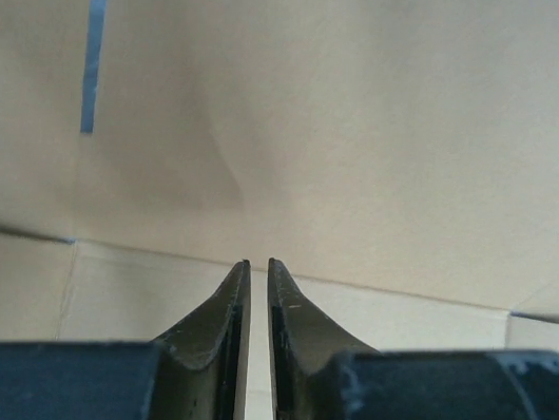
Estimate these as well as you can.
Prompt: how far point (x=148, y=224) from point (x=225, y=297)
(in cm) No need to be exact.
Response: roughly 8 centimeters

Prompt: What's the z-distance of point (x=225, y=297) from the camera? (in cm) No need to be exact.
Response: roughly 11 centimeters

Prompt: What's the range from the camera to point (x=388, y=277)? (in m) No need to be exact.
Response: roughly 0.22 meters

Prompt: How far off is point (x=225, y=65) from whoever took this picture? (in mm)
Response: roughly 128 millimeters

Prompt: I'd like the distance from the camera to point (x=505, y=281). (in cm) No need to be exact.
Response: roughly 24 centimeters

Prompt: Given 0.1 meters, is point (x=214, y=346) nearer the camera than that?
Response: yes

